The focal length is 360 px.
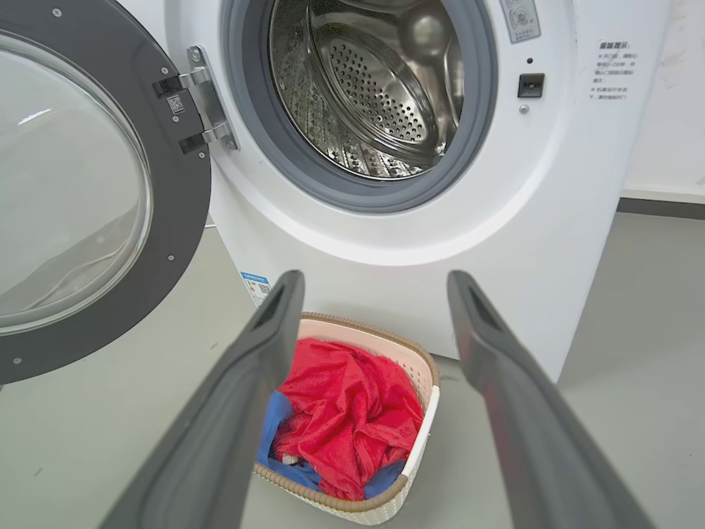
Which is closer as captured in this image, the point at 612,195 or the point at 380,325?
the point at 612,195

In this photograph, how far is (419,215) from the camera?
486 mm

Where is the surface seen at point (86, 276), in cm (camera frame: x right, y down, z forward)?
(-32.8, 1.5, 45.2)

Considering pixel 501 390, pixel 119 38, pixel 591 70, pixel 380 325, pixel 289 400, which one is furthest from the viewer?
pixel 380 325

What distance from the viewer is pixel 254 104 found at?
1.610 ft

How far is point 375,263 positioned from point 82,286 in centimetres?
38.3

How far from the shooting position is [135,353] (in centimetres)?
83.3

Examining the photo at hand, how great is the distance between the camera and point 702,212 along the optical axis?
821 millimetres

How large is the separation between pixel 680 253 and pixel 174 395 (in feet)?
3.704

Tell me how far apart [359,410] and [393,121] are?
61.3cm

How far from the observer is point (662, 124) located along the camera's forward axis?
2.459ft

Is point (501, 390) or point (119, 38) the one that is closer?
point (501, 390)

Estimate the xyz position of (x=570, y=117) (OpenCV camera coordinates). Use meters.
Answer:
(0.202, -0.137, 0.320)

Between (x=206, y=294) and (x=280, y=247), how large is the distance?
16.66 inches

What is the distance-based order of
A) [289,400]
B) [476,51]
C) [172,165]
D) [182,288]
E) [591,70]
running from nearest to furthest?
[591,70] → [476,51] → [172,165] → [289,400] → [182,288]

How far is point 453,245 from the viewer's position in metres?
0.482

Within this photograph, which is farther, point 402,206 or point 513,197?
point 402,206

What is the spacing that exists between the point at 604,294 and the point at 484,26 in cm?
63.7

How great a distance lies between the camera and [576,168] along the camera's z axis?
34.6 cm

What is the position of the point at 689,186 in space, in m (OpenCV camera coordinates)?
(0.800, -0.184, 0.796)

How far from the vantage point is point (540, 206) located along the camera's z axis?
0.386 m

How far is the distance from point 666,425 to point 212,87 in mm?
827

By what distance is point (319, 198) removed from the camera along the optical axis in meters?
0.543
